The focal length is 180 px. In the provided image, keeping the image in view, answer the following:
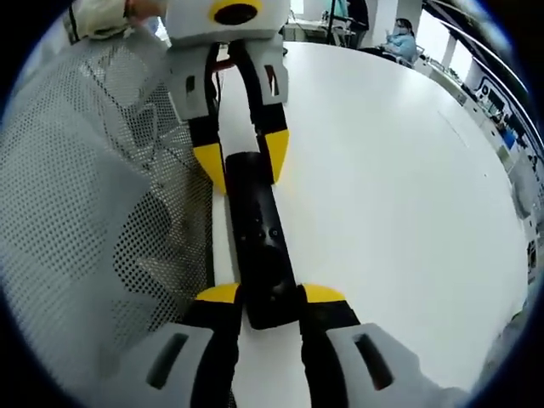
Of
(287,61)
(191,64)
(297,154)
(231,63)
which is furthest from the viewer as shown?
(287,61)

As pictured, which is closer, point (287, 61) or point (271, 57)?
point (271, 57)

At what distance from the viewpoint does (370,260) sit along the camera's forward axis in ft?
0.445

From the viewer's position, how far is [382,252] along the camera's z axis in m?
0.138

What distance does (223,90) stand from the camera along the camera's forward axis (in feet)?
0.874

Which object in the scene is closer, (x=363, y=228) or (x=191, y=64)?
(x=191, y=64)

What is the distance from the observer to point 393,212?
0.156 metres

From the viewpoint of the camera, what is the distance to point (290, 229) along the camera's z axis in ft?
0.496

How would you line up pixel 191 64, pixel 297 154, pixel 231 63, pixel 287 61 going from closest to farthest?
pixel 191 64
pixel 231 63
pixel 297 154
pixel 287 61

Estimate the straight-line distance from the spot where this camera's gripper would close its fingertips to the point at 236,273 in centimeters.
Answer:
3.8

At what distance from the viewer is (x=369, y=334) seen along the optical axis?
0.048 metres

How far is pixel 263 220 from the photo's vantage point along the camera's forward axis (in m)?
0.138

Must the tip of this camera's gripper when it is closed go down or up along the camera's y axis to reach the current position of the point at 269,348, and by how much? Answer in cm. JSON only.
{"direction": "down", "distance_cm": 5.7}

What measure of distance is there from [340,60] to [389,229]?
511 mm

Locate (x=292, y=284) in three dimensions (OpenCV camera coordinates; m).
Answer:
(0.016, 0.057, 0.118)

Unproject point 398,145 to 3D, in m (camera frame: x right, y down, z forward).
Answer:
(0.186, -0.085, 0.202)

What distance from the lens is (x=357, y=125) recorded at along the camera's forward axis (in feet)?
0.712

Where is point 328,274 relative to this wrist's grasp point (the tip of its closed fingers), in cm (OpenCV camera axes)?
(3.6, 0.3, 0.5)

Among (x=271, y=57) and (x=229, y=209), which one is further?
(x=229, y=209)

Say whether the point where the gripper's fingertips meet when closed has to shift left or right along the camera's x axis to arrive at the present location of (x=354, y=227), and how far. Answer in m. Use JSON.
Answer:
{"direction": "right", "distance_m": 0.066}

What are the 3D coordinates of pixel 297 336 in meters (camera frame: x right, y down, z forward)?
(0.021, 0.103, 0.110)

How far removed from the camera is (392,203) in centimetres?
16.1

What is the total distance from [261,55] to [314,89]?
0.671 feet

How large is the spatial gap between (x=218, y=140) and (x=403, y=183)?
0.207 meters

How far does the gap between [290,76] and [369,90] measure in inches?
6.74

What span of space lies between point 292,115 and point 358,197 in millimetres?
143

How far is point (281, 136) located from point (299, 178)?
5.0cm
